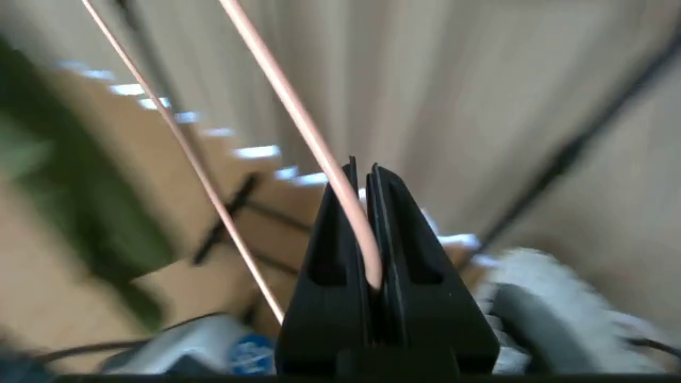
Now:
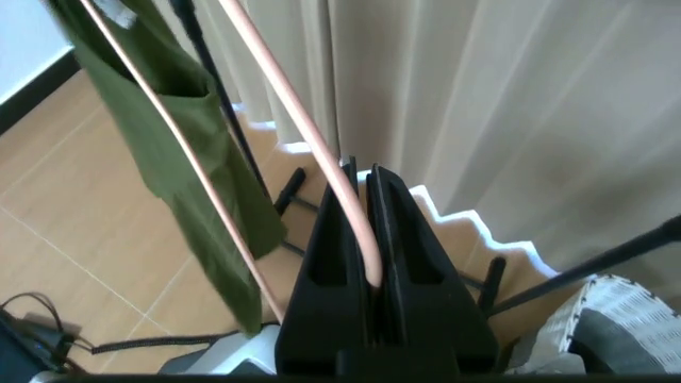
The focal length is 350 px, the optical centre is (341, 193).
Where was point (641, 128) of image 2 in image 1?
[536, 115]
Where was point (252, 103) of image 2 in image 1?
[202, 109]
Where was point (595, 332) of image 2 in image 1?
[519, 308]
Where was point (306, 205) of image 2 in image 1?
[259, 210]
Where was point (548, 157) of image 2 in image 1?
[469, 148]
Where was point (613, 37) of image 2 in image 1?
[498, 33]
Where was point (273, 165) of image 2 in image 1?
[225, 170]
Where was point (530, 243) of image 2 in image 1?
[469, 235]
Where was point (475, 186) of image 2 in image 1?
[413, 182]
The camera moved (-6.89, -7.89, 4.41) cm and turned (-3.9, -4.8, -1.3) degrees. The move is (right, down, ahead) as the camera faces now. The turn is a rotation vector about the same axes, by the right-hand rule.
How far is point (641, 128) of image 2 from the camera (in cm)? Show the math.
In image 1: (536, 115)
Lens distortion: small
Corrected for the turn = (536, 115) rotated by (3.9, 4.8, 1.3) degrees = (583, 90)
Shift in x = 583 − 641 = -58 px
Pixels from centre = 583 − 341 = 242 px
Depth = (focal length × move right − pixels from centre × move ahead) / shift = (350 × (-6.89) − 242 × 4.41) / (-58) = (-2411.5 − 1067.22) / (-58) = -3478.72 / (-58) = 60.0 cm
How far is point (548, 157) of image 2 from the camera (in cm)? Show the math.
In image 1: (469, 148)
Lens distortion: small
Corrected for the turn = (469, 148) rotated by (3.9, 4.8, 1.3) degrees = (506, 125)
Shift in x = 506 − 548 = -42 px
Pixels from centre = 506 − 341 = 165 px
Depth = (focal length × move right − pixels from centre × move ahead) / shift = (350 × (-6.89) − 165 × 4.41) / (-42) = (-2411.5 − 727.65) / (-42) = -3139.15 / (-42) = 74.7 cm
